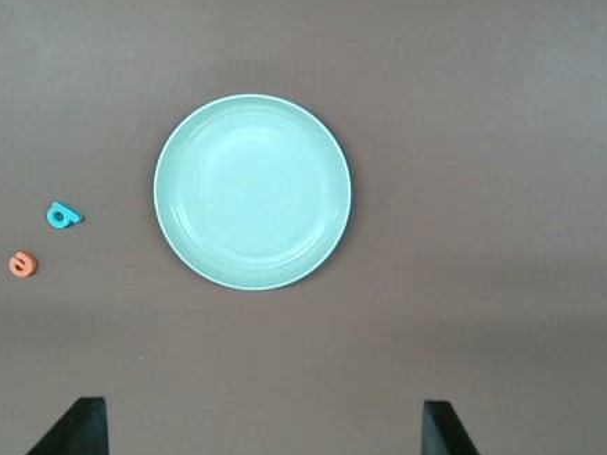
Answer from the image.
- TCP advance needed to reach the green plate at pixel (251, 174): 0.404 m
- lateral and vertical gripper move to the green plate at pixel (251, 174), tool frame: 0.041 m to the left; 0.058 m up
